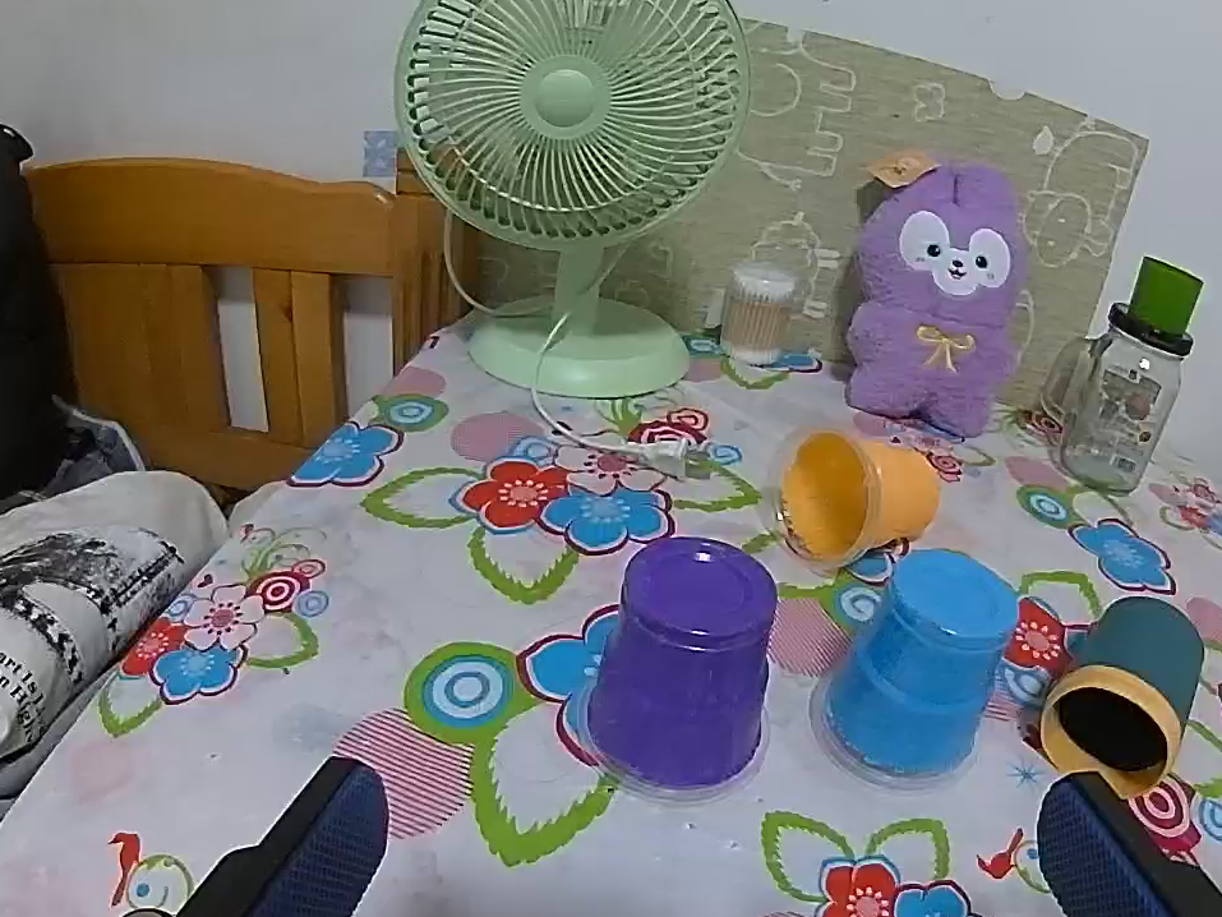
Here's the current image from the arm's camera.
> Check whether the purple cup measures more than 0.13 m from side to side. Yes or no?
No.
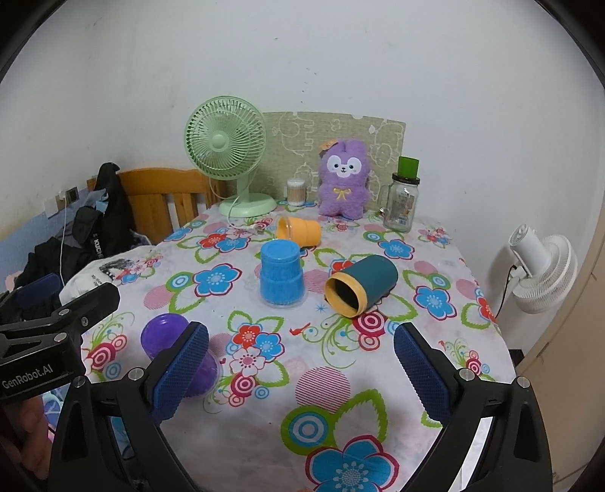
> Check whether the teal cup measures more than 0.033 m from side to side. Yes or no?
Yes.
